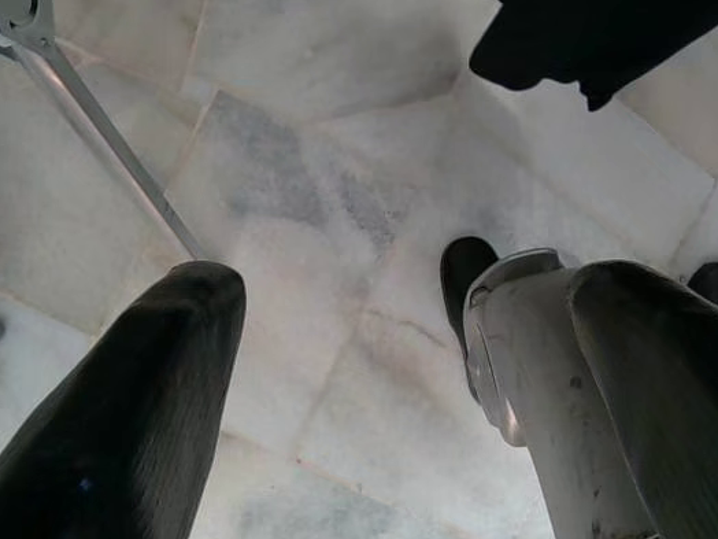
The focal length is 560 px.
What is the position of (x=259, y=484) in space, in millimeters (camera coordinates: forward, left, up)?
(654, 115, -250)

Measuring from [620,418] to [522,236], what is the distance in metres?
0.54

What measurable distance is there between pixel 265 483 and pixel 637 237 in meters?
0.50

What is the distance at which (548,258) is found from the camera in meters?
0.33

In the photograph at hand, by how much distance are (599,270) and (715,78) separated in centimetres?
62.6

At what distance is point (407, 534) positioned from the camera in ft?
2.09

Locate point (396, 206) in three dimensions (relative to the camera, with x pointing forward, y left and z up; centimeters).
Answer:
(62.1, -4.2, 7.0)

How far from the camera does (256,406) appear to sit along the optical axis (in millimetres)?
650

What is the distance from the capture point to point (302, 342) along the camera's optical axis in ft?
2.10

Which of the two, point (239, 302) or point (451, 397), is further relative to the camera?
point (451, 397)

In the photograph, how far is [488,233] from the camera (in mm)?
612

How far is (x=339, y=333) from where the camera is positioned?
63.5cm

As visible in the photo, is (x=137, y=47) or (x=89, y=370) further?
(x=137, y=47)

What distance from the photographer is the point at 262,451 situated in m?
0.65

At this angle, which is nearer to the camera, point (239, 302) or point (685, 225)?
point (239, 302)

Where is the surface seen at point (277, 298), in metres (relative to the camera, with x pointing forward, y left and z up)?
(0.641, 0.093, -0.033)

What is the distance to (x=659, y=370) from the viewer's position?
0.243 ft

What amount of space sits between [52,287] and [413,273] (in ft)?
1.39

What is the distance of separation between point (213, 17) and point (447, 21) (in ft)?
0.88

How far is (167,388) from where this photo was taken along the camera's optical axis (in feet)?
0.22

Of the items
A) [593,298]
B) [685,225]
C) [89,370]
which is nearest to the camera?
[89,370]

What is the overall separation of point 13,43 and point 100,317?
14.81 inches

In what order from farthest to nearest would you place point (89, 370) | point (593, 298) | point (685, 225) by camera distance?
1. point (685, 225)
2. point (593, 298)
3. point (89, 370)
